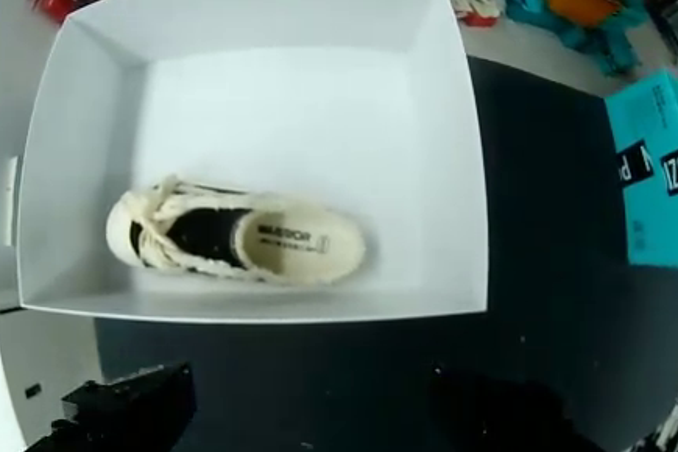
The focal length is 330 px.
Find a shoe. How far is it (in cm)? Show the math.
Location: (181, 226)
Edge pixels: (230, 278), (242, 191)
Span in the image = sqrt((242 - 230)^2 + (278 - 191)^2) = 88 px
True span ≈ 7.2 cm
Distance from the camera = focal length * true span / span in the image = 330 * 7.2 / 88 = 27.0 cm
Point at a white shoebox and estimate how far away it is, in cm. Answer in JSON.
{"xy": [312, 81], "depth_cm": 33.9}
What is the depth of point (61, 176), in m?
0.259
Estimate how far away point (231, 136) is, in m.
0.339
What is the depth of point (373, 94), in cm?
34.1
